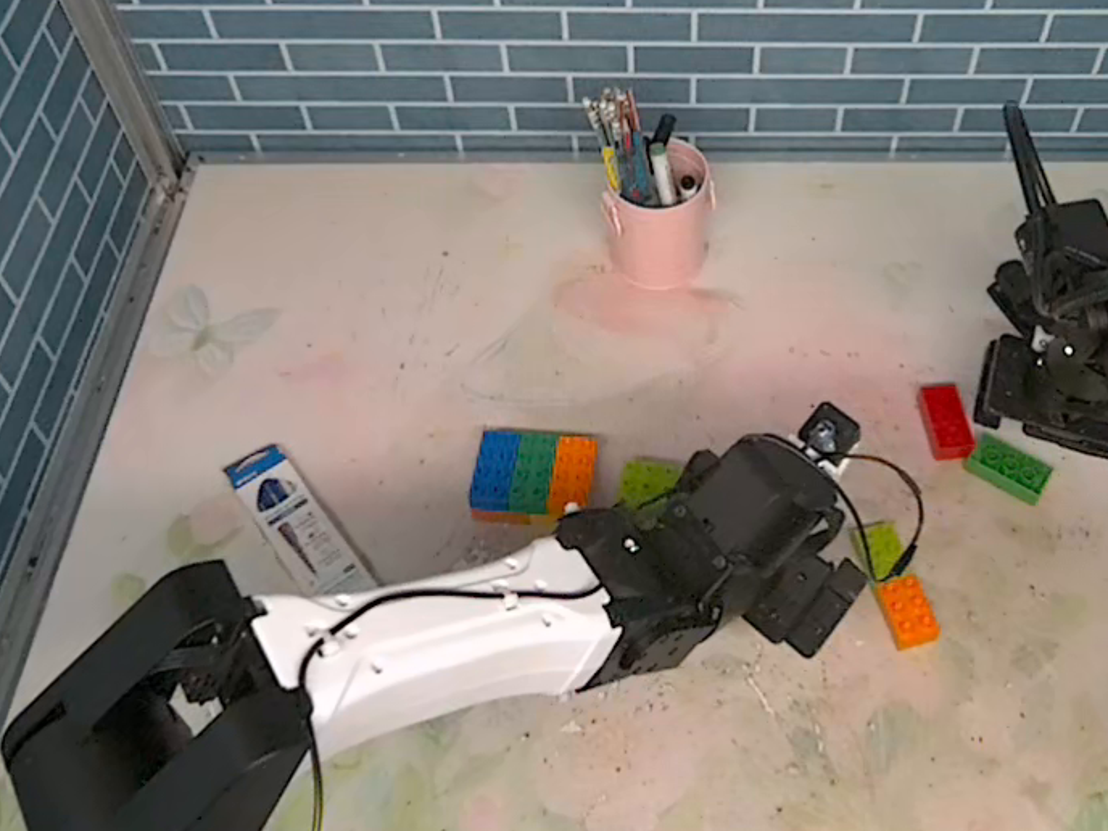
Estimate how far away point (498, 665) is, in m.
0.54
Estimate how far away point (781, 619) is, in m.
0.76
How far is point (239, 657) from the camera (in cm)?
47.3
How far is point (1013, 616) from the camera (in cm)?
92.6
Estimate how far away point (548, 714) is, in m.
0.88
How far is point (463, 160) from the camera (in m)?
1.28
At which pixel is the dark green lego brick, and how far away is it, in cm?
(538, 454), 96.9 cm
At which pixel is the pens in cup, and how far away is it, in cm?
(633, 163), 103.6 cm
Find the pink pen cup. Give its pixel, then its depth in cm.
(662, 247), 107.7 cm
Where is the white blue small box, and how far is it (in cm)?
(297, 522), 95.3 cm
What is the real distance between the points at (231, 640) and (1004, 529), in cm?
67.1
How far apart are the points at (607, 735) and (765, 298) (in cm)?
42.6
